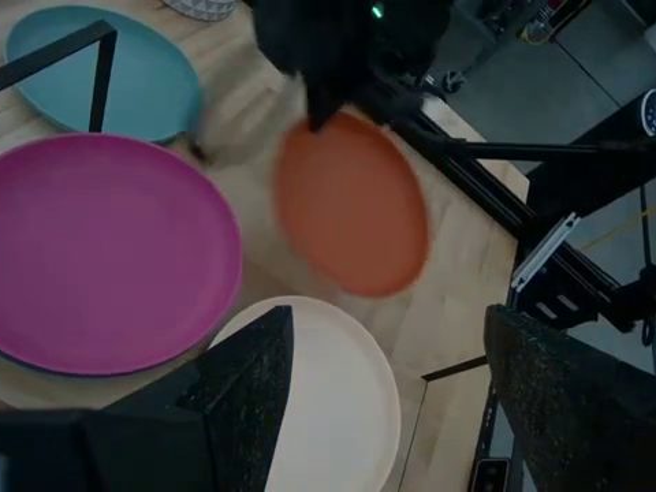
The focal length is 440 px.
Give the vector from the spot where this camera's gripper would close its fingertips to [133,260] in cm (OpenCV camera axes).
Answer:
(-16.7, -0.9, 24.2)

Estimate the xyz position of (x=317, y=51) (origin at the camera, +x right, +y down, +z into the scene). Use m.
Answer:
(-0.008, -0.153, 0.348)

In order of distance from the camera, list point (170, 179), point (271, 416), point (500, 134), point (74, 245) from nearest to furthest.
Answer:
point (271, 416), point (74, 245), point (170, 179), point (500, 134)

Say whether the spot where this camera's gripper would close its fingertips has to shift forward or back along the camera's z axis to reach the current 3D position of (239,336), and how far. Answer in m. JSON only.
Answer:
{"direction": "back", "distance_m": 0.023}

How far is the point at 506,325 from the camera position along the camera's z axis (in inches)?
3.50

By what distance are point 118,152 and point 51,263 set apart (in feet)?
0.345

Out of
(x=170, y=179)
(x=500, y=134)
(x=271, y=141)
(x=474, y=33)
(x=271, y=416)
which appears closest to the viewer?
(x=271, y=416)

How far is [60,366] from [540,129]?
3.455 metres

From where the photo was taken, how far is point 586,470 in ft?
0.212

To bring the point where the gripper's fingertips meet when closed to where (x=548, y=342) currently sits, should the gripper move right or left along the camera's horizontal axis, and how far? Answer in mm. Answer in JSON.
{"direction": "right", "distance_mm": 24}

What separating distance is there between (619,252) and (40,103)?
332.7cm

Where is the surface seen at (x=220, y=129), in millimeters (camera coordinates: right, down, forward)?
(-130, -142, 548)

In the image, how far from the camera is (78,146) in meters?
0.351

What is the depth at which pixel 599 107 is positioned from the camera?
12.848 feet

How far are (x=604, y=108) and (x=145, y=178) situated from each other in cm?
469.6

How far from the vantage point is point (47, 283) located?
12.48 inches

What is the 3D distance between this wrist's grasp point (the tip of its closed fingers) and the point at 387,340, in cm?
43.3

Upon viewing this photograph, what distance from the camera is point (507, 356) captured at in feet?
0.292

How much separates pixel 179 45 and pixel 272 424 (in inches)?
23.57

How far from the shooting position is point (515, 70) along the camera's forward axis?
341.1 centimetres

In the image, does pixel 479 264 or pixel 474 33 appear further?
pixel 474 33

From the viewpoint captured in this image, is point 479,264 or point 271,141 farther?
point 479,264

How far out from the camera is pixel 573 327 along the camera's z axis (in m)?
0.805

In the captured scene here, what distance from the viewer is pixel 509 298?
679mm

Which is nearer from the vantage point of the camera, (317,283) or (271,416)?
(271,416)

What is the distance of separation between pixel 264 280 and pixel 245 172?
139mm

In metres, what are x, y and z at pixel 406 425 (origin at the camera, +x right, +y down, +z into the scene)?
(0.088, 0.201, 0.487)
